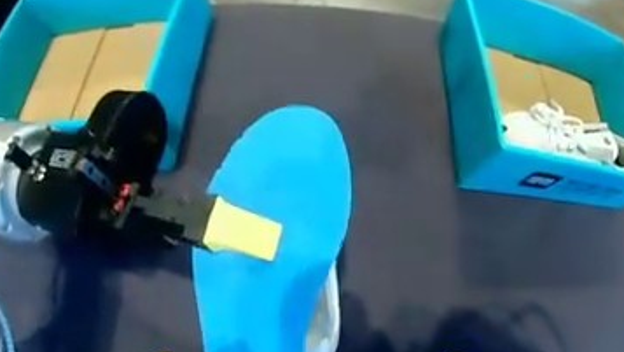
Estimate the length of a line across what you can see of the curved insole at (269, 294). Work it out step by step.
Real span ≈ 7.1 cm
Edges: (195, 278), (316, 305)
Apparent span = √((316 - 195)² + (305 - 278)²) = 124 px
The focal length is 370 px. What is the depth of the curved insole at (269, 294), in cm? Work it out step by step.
Distance from the camera = focal length × real span / apparent span = 370 × 7.1 / 124 = 21.2 cm
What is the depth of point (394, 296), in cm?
47.0
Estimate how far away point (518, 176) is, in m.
0.434
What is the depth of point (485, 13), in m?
0.487
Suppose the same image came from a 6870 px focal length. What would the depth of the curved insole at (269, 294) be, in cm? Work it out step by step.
Distance from the camera = focal length × real span / apparent span = 6870 × 7.1 / 124 = 393.4 cm
